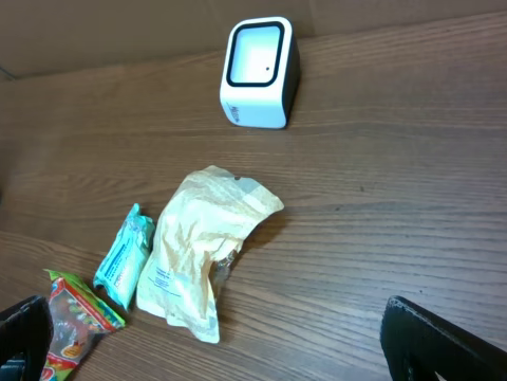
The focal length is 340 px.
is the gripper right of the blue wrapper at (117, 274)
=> Yes
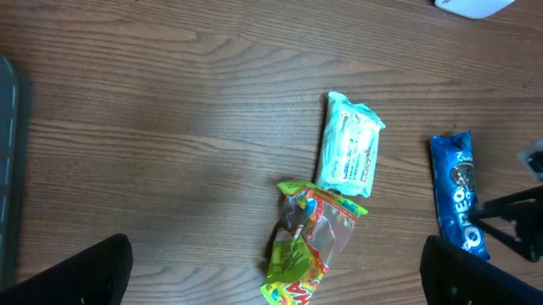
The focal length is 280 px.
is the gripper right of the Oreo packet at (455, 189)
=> No
